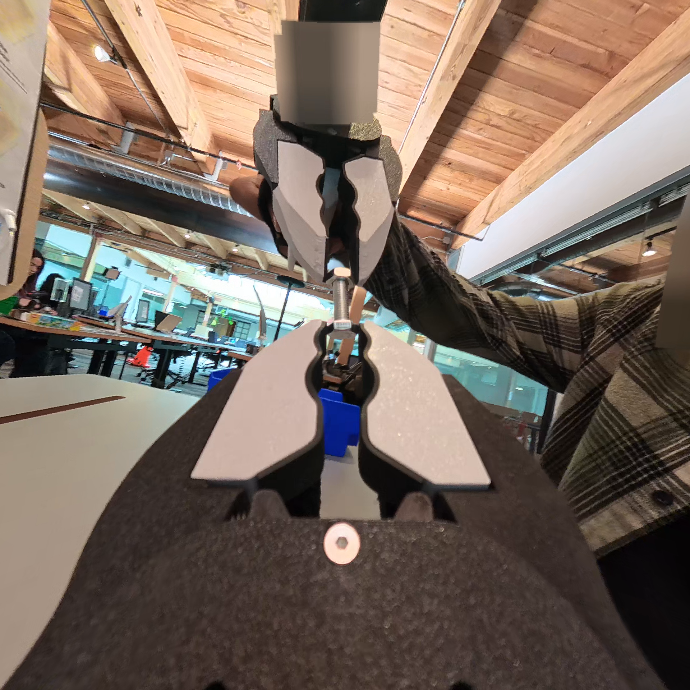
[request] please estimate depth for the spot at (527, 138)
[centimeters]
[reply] The depth is 275 centimeters.
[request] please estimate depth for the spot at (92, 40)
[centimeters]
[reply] The depth is 286 centimeters.
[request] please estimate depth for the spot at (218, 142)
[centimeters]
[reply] The depth is 388 centimeters.
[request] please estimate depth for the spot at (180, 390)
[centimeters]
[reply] The depth is 416 centimeters.
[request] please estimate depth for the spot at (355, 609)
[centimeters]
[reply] The depth is 4 centimeters.
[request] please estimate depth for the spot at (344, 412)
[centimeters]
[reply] The depth is 54 centimeters.
